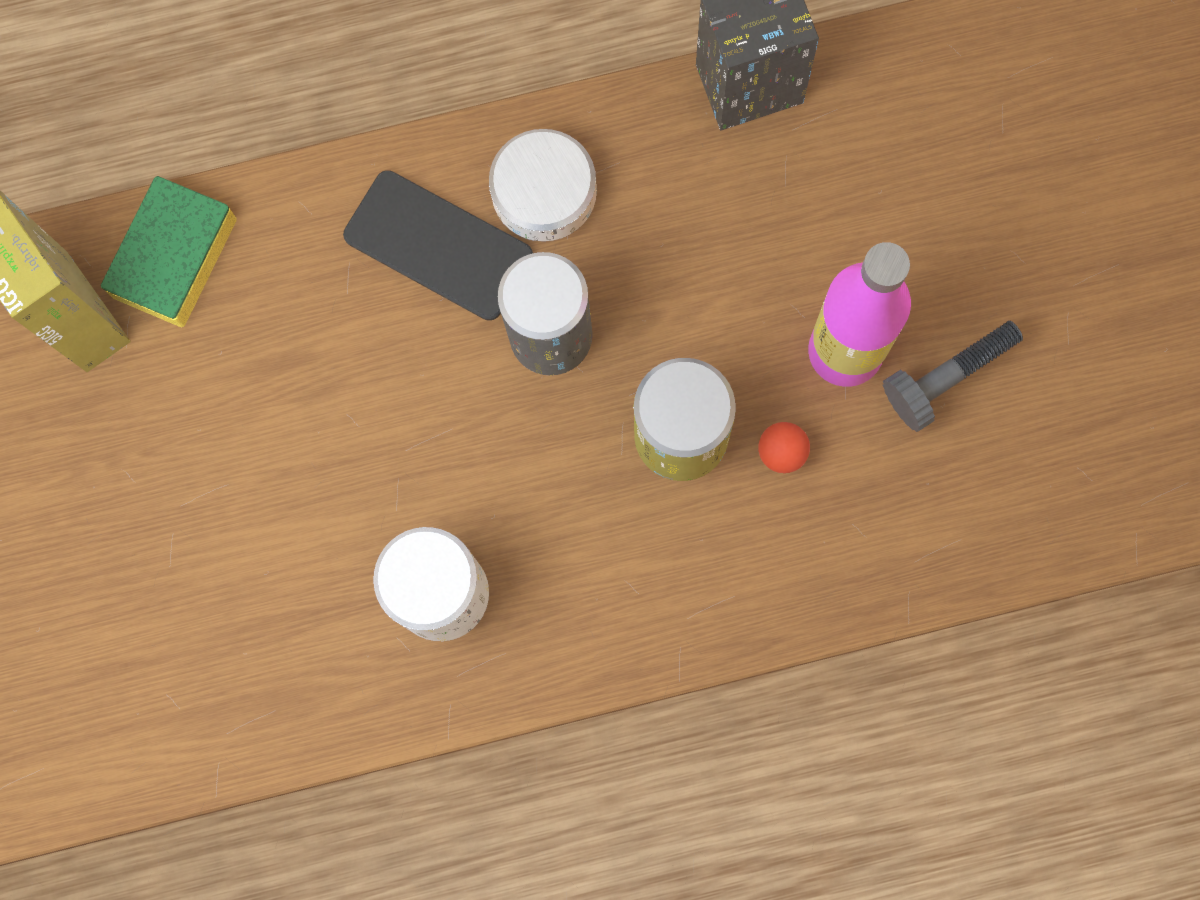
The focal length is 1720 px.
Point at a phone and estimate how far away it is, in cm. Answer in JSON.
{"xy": [434, 243], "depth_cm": 137.7}
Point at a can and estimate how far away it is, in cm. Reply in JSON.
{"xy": [546, 313], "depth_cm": 124.6}
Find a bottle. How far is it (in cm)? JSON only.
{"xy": [861, 317], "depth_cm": 119.6}
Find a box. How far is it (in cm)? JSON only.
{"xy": [754, 57], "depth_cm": 127.4}
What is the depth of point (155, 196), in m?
1.36
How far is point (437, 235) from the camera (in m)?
1.38
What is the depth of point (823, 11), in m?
2.23
